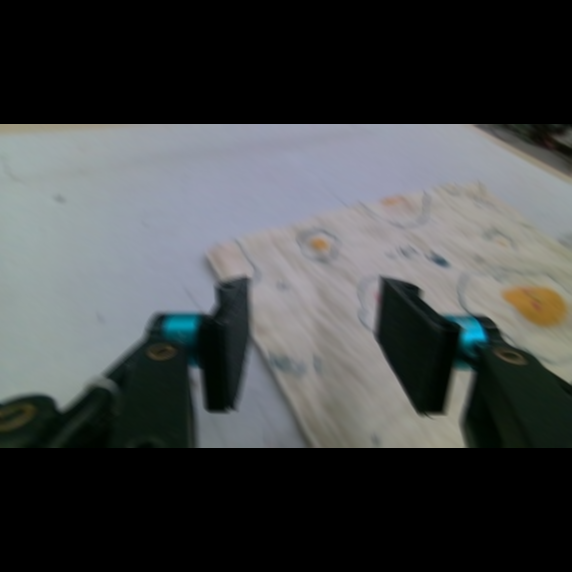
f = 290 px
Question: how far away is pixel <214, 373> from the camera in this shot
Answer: 74mm

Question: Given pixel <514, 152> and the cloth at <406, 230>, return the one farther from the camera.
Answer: pixel <514, 152>

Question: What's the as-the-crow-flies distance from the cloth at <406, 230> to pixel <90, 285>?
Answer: 222mm

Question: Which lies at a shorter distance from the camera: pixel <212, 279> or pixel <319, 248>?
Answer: pixel <212, 279>

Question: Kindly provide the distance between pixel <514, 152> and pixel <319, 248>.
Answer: 400mm

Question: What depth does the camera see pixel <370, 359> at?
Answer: 155mm

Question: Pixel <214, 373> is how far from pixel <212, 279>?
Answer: 102mm

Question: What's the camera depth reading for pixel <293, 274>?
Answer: 184mm

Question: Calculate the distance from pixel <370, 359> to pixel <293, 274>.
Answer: 68mm

